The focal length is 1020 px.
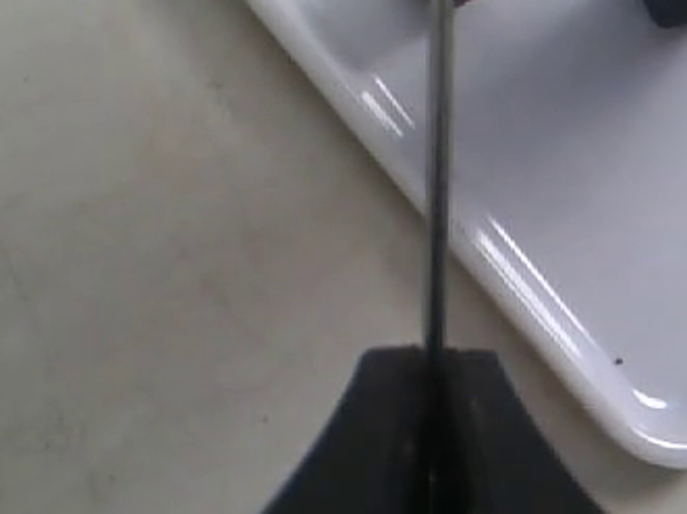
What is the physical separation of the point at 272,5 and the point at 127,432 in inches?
4.47

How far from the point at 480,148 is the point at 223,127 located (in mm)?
73

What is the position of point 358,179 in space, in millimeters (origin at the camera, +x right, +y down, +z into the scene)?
(4, -21, 276)

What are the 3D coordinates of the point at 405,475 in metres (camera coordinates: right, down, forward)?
(0.005, 0.019, 0.090)

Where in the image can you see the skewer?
(436, 75)

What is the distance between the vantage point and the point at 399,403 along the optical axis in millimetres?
102

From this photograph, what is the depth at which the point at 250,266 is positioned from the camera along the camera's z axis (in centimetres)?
26.4

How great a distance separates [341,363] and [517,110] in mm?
90

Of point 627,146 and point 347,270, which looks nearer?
point 347,270

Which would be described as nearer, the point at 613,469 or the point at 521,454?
the point at 521,454

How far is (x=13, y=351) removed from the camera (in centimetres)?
24.6

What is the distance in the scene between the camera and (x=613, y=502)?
283 millimetres

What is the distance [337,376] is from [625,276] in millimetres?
91

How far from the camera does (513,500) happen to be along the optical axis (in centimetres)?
8.5

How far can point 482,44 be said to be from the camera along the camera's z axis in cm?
29.2

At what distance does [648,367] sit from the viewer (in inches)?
11.47

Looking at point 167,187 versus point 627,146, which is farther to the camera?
point 627,146

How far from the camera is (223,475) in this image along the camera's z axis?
0.837 ft
